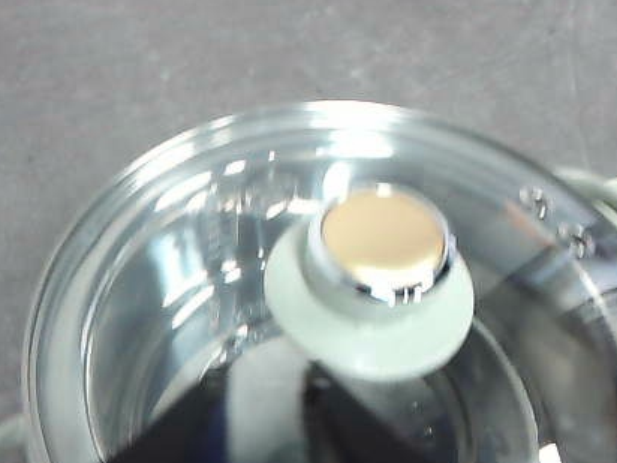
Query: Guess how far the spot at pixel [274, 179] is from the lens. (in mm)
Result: Roughly 330 millimetres.
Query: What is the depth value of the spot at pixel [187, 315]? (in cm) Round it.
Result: Roughly 32 centimetres.
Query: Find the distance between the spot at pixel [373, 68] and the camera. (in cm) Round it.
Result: Roughly 58 centimetres.
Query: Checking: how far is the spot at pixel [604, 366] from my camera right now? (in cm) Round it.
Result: Roughly 29 centimetres.
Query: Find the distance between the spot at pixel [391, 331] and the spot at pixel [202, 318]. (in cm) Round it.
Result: Roughly 13 centimetres.
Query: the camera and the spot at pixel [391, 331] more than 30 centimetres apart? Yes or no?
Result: No.
